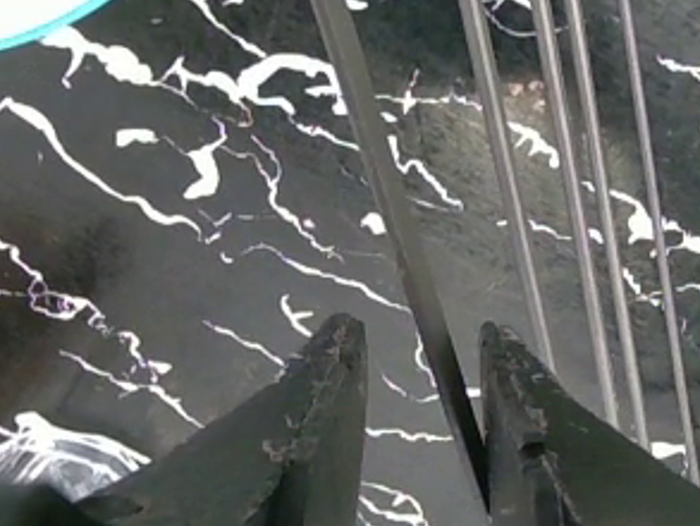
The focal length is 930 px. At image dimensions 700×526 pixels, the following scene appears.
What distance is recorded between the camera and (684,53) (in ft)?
0.701

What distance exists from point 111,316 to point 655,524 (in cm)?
23.2

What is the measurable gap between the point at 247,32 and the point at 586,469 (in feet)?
0.565

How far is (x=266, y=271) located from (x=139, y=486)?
7.16 inches

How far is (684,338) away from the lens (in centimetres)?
25.0

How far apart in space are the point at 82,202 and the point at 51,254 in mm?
21

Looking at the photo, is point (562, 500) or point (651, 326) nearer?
point (562, 500)

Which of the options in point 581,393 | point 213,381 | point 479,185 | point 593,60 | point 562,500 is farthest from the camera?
point 213,381

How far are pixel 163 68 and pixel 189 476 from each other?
6.86 inches

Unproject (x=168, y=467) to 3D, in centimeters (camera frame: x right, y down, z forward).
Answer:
(-1.7, 1.9, 8.9)

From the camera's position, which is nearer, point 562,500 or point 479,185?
point 562,500

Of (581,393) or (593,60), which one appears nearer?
(593,60)

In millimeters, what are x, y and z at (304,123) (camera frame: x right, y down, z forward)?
(-11, -36, 241)

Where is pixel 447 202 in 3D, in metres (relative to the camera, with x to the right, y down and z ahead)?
(0.026, -0.016, 0.244)

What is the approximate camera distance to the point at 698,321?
0.808 ft

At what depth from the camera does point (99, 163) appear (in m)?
0.258

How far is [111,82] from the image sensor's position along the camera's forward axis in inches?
9.69

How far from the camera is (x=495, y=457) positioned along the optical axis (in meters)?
0.130

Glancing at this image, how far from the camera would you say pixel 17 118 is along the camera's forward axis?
25.6 centimetres

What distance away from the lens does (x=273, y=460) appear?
0.090 meters

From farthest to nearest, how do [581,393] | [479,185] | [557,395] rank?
[581,393], [479,185], [557,395]

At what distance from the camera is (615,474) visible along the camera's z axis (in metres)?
0.084
